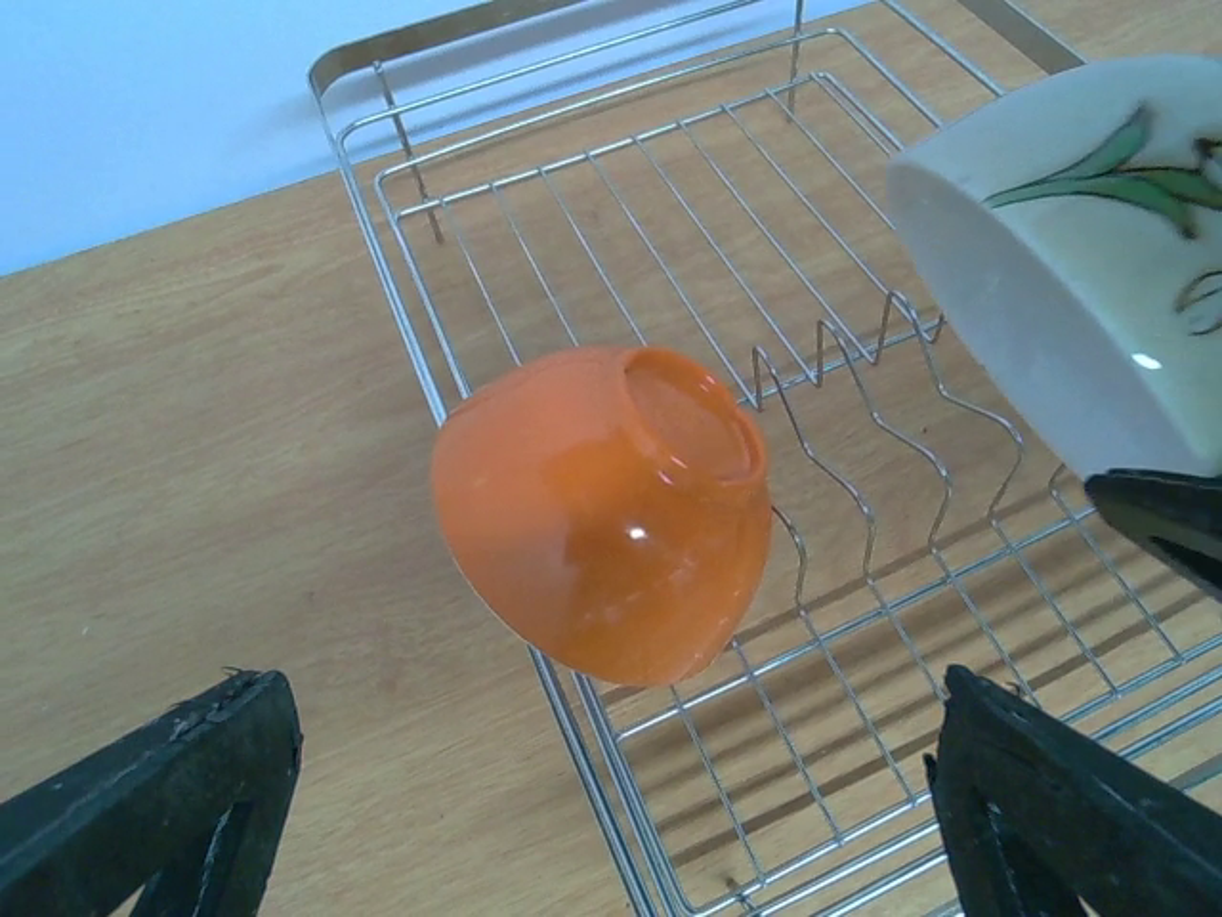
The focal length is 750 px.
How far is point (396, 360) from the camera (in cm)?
39.5
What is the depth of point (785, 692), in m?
0.302
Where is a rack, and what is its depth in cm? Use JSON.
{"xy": [701, 218], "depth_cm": 43.4}
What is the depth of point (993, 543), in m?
0.329
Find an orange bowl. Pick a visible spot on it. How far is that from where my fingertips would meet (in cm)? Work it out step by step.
Where the fingertips would meet: pixel (609, 717), depth ≈ 9.5 cm
Orange bowl: pixel (600, 476), depth ≈ 19.7 cm
Forward = object depth - fingertip depth = 19.7 - 9.5 = 10.2 cm
Right of the fingertips ≈ -0.2 cm
Down from the fingertips ≈ -2.8 cm
Distance = √(forward² + right² + down²) = √(10.2² + (-0.2)² + (-2.8)²) = 10.6 cm
